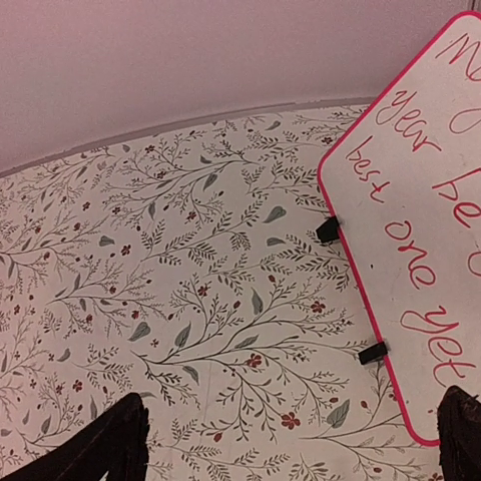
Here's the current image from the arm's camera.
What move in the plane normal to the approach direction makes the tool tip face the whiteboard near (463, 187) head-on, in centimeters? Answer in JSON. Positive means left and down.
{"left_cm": -15.0, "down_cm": -1.3}

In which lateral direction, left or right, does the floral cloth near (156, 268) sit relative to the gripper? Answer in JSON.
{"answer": "left"}

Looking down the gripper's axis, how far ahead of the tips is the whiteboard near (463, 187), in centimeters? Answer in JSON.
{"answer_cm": 19.6}

